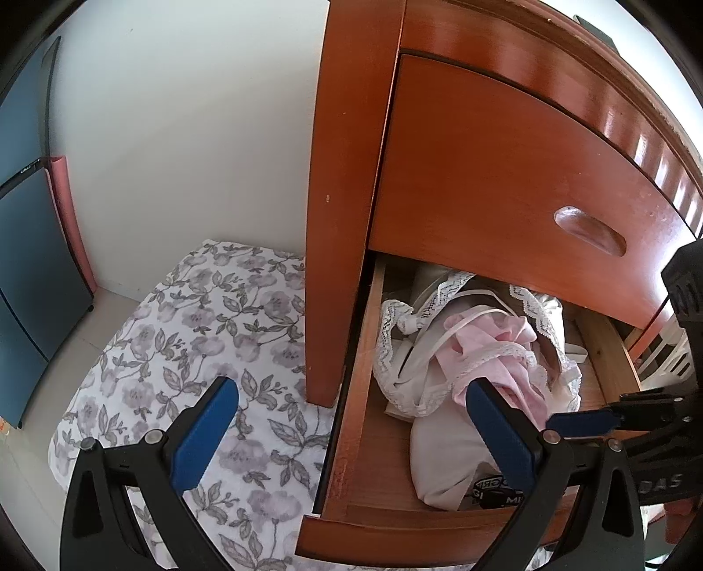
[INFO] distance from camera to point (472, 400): 10.1 centimeters
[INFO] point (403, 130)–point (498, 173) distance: 6.9 centimeters
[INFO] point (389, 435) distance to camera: 19.4 centimeters
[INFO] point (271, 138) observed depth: 48.9 centimeters
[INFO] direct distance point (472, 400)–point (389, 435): 11.6 centimeters
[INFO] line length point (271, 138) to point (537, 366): 60.4 centimeters
